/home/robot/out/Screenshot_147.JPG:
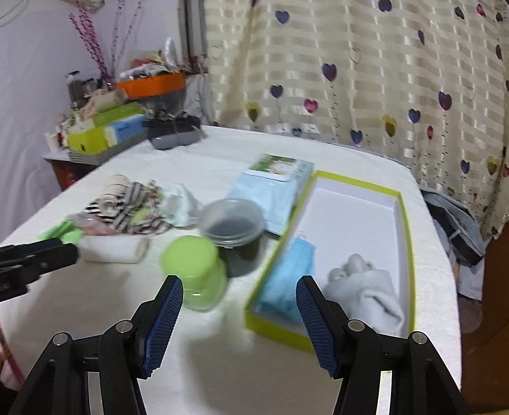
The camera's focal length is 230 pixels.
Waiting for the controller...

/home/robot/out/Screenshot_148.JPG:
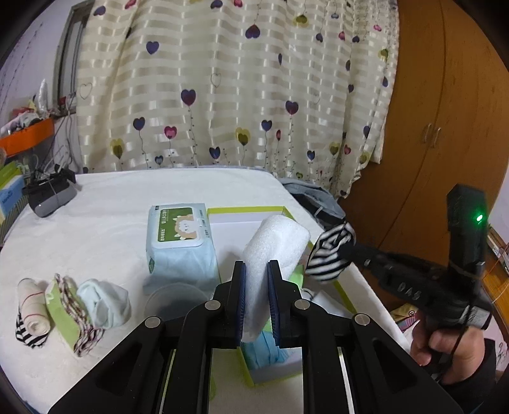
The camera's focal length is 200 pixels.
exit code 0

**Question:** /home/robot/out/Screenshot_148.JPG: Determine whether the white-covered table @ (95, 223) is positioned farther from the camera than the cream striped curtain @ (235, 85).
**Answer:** No.

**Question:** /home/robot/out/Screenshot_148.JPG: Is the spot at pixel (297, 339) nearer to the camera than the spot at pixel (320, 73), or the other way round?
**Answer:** The spot at pixel (297, 339), by the look of it.

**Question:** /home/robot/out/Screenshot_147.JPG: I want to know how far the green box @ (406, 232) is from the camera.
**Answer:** About 255 mm.

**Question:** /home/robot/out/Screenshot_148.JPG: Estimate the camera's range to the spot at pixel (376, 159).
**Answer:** Depth: 835 mm.

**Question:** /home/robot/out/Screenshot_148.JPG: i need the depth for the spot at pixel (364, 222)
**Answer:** Approximately 966 mm.

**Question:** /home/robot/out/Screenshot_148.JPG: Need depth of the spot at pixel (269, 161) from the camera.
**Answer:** It's about 827 mm away.

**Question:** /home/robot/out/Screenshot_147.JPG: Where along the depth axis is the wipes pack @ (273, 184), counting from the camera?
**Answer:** The camera is 281 mm from the wipes pack @ (273, 184).

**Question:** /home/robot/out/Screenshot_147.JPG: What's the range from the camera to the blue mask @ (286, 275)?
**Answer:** Roughly 200 mm.

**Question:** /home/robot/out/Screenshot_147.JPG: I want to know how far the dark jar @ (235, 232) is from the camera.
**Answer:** Approximately 216 mm.

